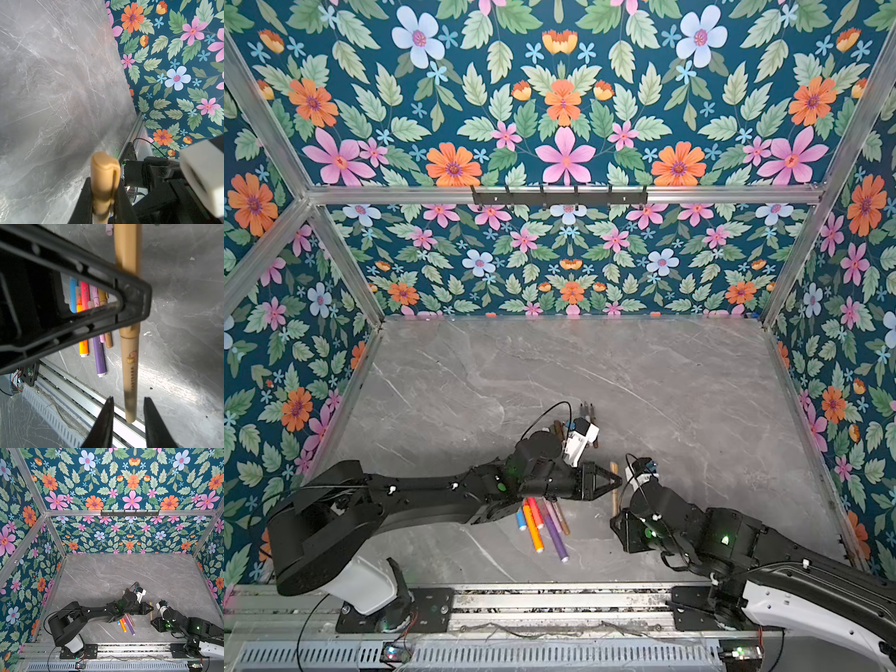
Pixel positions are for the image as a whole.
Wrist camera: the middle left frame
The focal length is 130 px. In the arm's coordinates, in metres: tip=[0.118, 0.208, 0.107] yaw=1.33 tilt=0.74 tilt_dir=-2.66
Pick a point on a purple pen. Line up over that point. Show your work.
Purple pen: at (100, 358)
Where the gripper would land: (130, 399)
Error right in the picture ≈ -0.105 m
Error up in the picture ≈ 0.015 m
Picture right, in the arm's axes = (cos(yaw), sin(yaw)) = (cos(1.33), sin(1.33)) = (0.238, 0.971)
Picture up, in the arm's axes = (-sin(yaw), cos(yaw)) = (-0.971, 0.238)
Move = error right × picture right + error up × picture up = -0.105 × (0.238, 0.971) + 0.015 × (-0.971, 0.238) = (-0.040, -0.098) m
New position = tip + move = (0.118, 0.208) + (-0.040, -0.098) = (0.078, 0.110) m
Distance to move = √((-0.040)² + (-0.098)²) = 0.106 m
Lined up before the move (within 0.02 m)? 0.106 ≥ 0.02, so no
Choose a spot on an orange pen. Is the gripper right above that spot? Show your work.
Orange pen: at (83, 348)
Where the gripper would land: (130, 399)
Error right in the picture ≈ -0.147 m
Error up in the picture ≈ 0.031 m
Picture right, in the arm's axes = (cos(yaw), sin(yaw)) = (cos(1.33), sin(1.33)) = (0.238, 0.971)
Picture up, in the arm's axes = (-sin(yaw), cos(yaw)) = (-0.971, 0.238)
Move = error right × picture right + error up × picture up = -0.147 × (0.238, 0.971) + 0.031 × (-0.971, 0.238) = (-0.065, -0.135) m
New position = tip + move = (0.118, 0.208) + (-0.065, -0.135) = (0.053, 0.073) m
Distance to move = √((-0.065)² + (-0.135)²) = 0.150 m
Lined up (within 0.02 m)? 0.150 ≥ 0.02, so no
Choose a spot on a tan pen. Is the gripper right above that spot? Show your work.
Tan pen: at (131, 363)
Where the gripper would land: (130, 399)
Error right in the picture ≈ 0.010 m
Error up in the picture ≈ 0.030 m
Picture right, in the arm's axes = (cos(yaw), sin(yaw)) = (cos(1.33), sin(1.33)) = (0.238, 0.971)
Picture up, in the arm's axes = (-sin(yaw), cos(yaw)) = (-0.971, 0.238)
Move = error right × picture right + error up × picture up = 0.010 × (0.238, 0.971) + 0.030 × (-0.971, 0.238) = (-0.027, 0.017) m
New position = tip + move = (0.118, 0.208) + (-0.027, 0.017) = (0.091, 0.225) m
Distance to move = √((-0.027)² + 0.017²) = 0.032 m
Lined up (within 0.02 m)? 0.032 ≥ 0.02, so no
